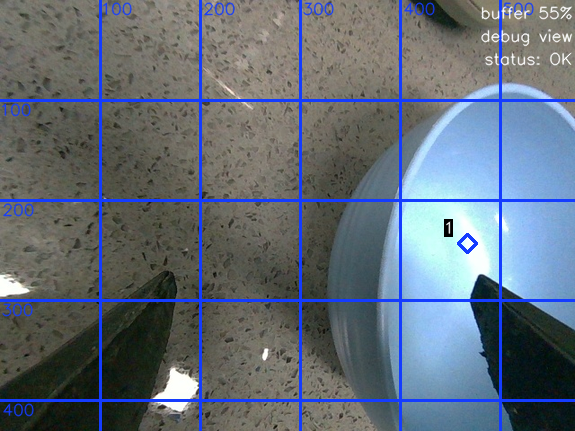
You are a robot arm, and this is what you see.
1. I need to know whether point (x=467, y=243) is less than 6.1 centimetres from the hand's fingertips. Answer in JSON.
{"result": false}
